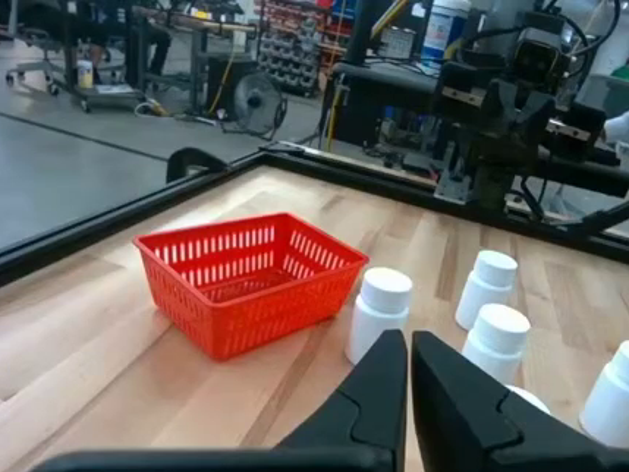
Question: Verify: TCP axis passes within 5 cm of the bottle at (380,314).
A: Yes
B: No
Answer: B

Question: Verify: TCP axis passes within 4.6 cm of the white cap at (386,283).
A: No
B: Yes
Answer: A

Question: how far do the fingers have to go forward to get to the red basket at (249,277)
A: 64.9 cm
B: 20.6 cm
C: 36.5 cm
Answer: C

Question: Compute the depth of the bottle at (380,314) in camera coordinates.
A: 34.9 cm
B: 70.0 cm
Answer: A

Question: How far does the hand need to go straight ahead to be even with the white cap at (386,283)?
A: 68.5 cm
B: 23.2 cm
C: 39.9 cm
D: 13.5 cm
Answer: B

